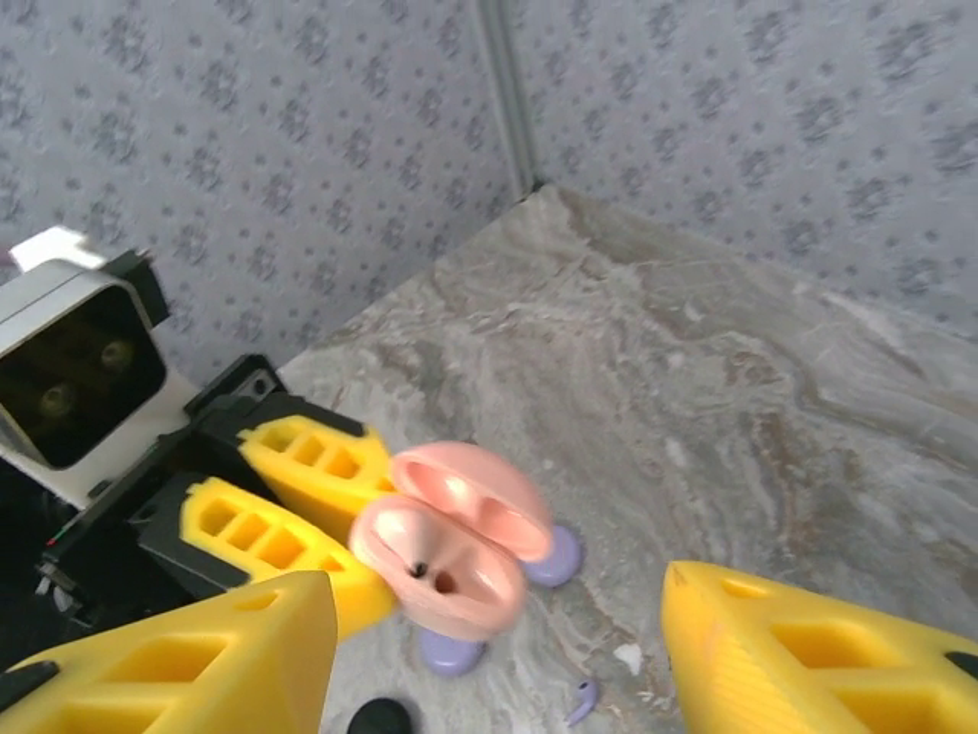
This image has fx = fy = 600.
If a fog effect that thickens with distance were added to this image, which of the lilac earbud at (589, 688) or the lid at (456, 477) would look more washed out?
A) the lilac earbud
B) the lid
A
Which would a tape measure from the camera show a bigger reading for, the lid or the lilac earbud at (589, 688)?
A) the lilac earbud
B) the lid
A
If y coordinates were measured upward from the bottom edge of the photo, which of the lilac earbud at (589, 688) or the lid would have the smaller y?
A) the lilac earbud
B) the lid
A
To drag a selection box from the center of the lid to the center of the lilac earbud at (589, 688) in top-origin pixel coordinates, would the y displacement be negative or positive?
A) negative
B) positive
B
